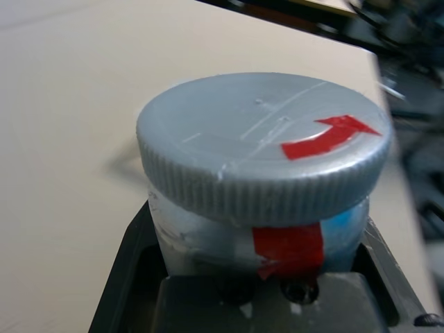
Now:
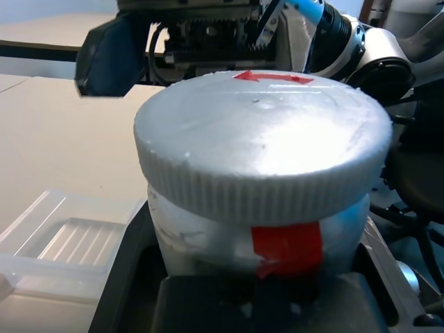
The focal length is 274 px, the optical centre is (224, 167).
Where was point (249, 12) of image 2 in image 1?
out of view
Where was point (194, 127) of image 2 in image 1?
moved
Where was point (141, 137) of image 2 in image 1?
on the gripper
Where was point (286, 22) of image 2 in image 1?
out of view
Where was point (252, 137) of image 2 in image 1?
moved
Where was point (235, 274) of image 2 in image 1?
on the gripper
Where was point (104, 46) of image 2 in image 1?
out of view
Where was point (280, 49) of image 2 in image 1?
out of view
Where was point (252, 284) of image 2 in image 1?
on the gripper
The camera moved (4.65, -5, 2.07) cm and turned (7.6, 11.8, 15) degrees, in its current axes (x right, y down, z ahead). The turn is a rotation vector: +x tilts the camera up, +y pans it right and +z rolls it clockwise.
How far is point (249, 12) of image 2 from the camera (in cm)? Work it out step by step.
Match in image 1: out of view, so can't triangulate
Estimated depth ≈ 15.8 cm
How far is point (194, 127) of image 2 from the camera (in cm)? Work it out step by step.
Match in image 1: it moved, so can't triangulate
Estimated depth ≈ 6.1 cm
